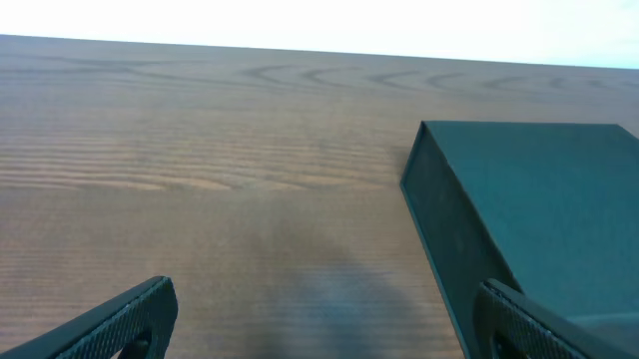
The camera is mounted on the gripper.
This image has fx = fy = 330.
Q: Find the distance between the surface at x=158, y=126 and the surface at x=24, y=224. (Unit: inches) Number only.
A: 6.3
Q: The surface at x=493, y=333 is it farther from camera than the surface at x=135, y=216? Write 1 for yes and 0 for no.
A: 0
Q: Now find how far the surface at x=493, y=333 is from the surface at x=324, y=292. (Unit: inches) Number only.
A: 7.0
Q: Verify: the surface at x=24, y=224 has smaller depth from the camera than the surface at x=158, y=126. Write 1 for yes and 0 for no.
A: 1
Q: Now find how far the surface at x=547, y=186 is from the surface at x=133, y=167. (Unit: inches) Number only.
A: 14.5
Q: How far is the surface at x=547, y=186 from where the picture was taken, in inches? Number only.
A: 9.2
